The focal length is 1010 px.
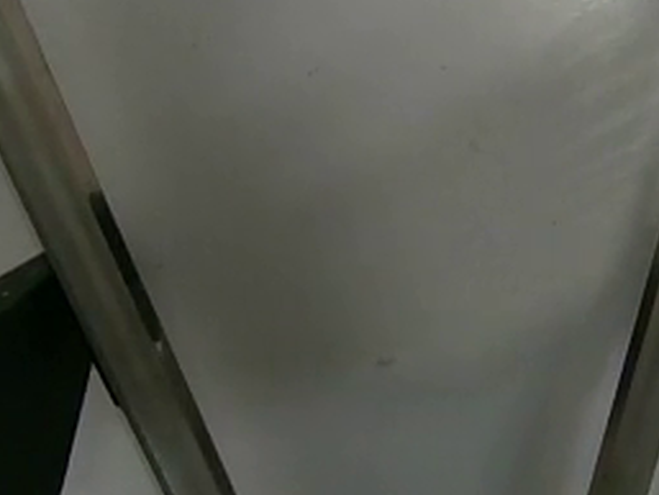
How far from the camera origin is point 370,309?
15.4 cm

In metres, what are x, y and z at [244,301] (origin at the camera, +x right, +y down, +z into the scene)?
(-0.012, 0.008, 0.154)

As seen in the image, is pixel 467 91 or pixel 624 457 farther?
pixel 624 457

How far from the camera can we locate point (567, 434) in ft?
0.53

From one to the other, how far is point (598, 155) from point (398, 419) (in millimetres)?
52

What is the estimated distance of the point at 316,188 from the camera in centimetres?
14.6

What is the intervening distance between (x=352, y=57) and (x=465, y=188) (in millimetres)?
25

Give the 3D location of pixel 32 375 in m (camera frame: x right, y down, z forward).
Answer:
(-0.036, 0.015, 0.128)

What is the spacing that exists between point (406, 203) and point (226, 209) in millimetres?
26

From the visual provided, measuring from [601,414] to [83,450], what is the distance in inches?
3.20

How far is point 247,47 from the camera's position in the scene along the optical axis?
13.9 cm

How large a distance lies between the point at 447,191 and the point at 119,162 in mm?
47

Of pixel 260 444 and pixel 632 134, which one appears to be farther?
pixel 260 444

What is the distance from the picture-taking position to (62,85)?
14.2cm

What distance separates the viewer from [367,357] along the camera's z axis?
0.16 meters

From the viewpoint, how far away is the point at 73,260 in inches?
5.95

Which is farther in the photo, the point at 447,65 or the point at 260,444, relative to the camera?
the point at 260,444

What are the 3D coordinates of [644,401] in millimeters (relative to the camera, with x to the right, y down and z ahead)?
(49, 24, 157)

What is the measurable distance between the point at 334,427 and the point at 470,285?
0.104 ft

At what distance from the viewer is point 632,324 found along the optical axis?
0.500ft

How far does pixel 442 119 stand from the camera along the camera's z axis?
14.1 cm
